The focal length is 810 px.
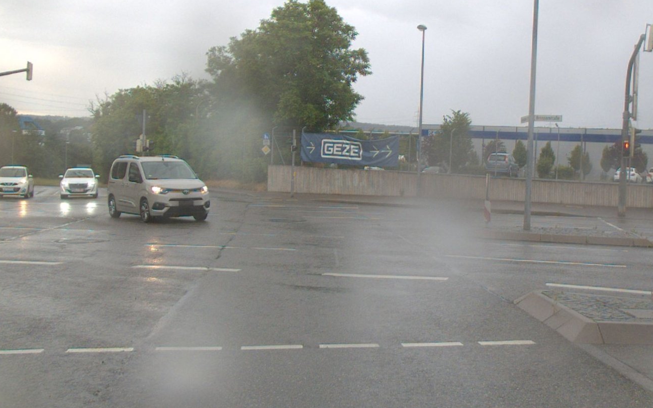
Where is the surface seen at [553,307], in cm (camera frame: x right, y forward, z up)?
(234, 834, -101)

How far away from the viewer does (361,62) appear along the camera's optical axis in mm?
51036

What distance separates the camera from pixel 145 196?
22718 millimetres

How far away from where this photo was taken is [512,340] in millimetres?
7289

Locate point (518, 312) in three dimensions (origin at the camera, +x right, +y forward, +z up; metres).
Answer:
(2.04, 8.63, -1.10)

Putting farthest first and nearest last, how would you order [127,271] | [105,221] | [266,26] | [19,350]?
[266,26] → [105,221] → [127,271] → [19,350]

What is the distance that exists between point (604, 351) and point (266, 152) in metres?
41.3

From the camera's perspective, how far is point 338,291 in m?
10.0

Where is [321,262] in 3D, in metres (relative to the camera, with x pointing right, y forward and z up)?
(-0.08, 13.34, -0.90)

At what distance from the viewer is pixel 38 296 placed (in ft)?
31.9

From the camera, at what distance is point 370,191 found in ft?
137

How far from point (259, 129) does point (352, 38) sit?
8.00 metres

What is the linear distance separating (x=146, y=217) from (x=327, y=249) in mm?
8997

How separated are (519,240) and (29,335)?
12769 mm

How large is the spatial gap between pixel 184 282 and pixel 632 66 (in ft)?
79.8

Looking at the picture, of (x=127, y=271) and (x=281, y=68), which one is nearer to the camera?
(x=127, y=271)

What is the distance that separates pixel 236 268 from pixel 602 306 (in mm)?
5801

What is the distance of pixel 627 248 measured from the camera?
16892mm

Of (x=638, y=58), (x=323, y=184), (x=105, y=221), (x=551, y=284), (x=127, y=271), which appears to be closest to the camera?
(x=551, y=284)

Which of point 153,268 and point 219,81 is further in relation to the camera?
point 219,81

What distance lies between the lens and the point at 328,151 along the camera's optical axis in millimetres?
43873

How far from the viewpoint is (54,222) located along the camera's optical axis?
2290 centimetres

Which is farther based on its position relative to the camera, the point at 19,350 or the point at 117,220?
the point at 117,220
